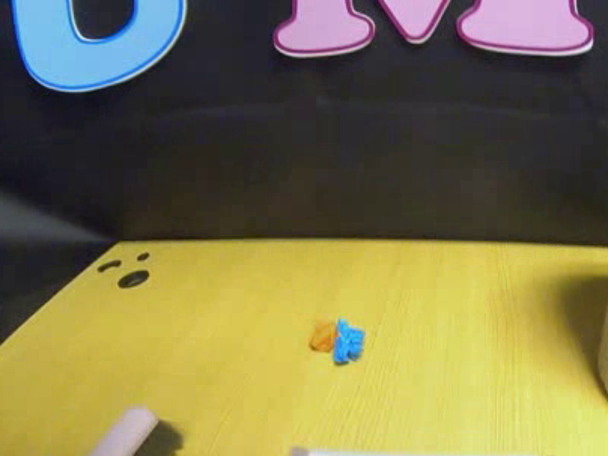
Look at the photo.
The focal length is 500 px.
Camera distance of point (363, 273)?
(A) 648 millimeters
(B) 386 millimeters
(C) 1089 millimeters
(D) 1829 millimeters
A
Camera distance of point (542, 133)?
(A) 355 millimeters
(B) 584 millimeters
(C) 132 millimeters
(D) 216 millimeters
B
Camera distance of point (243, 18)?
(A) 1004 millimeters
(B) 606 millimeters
B
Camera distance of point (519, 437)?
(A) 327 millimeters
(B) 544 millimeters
A
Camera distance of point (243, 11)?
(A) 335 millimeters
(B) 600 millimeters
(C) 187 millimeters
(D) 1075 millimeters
B
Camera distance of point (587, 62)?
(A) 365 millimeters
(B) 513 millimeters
B
